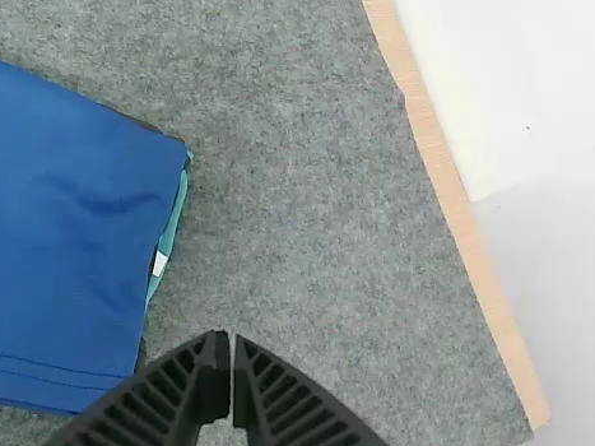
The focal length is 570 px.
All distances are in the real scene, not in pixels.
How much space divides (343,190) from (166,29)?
17.1cm

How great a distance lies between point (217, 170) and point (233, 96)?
6.0cm

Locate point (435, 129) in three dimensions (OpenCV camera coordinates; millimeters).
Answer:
(119, -81, 510)

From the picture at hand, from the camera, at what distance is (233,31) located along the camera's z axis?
0.433 meters

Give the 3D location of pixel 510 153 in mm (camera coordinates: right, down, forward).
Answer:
(177, -58, 496)

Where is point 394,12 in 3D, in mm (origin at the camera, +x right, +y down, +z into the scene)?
(85, -186, 528)

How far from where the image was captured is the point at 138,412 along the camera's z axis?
0.103 metres

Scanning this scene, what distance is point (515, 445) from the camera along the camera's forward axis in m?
0.451

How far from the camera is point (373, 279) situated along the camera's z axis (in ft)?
1.409

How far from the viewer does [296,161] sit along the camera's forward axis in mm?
426

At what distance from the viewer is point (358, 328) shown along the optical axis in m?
0.412

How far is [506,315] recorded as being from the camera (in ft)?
1.605

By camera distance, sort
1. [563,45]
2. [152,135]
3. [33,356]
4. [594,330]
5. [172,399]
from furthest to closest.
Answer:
[594,330] → [563,45] → [152,135] → [33,356] → [172,399]

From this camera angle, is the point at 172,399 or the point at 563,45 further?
the point at 563,45

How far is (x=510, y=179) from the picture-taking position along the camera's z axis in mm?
505

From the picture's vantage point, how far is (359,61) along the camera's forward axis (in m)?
0.487

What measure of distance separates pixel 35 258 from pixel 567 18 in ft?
1.291

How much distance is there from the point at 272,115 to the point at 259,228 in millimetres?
89

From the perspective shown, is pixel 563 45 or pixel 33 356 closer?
pixel 33 356

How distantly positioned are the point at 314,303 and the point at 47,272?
18.9 cm

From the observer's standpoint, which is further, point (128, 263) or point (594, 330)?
point (594, 330)

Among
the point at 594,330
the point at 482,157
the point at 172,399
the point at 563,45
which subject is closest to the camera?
the point at 172,399

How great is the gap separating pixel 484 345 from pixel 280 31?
0.296 meters
